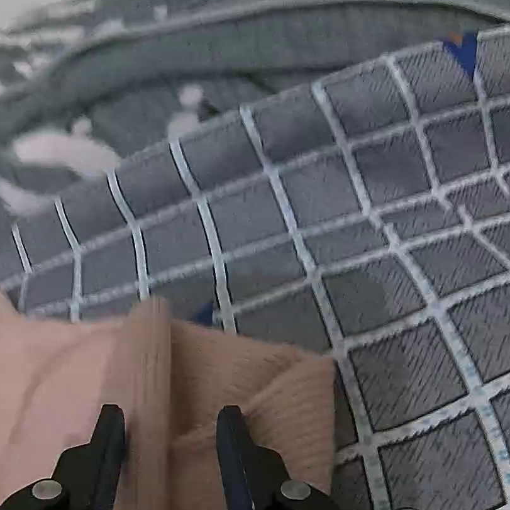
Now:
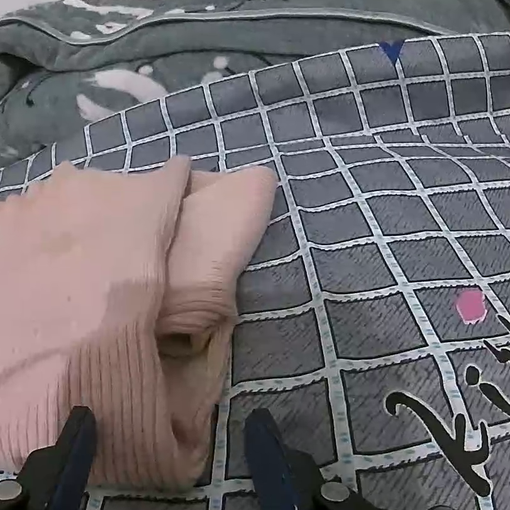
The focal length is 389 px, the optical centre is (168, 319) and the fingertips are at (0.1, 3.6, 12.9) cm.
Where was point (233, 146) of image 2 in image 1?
[234, 243]
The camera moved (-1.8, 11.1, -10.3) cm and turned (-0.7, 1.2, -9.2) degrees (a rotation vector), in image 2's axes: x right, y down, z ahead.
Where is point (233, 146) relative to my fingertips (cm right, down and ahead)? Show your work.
In image 1: (234, 243)
Lens distortion: too large to triangulate
Estimated depth ~ 30.1 cm
Right of the camera ~ 5.5 cm
Down from the camera ~ -14.6 cm
Offset = (right, down, depth) - fingertips = (5.5, -14.6, 30.1) - (0.1, 3.6, 12.9) = (5.4, -18.2, 17.2) cm
Between the fingers? no
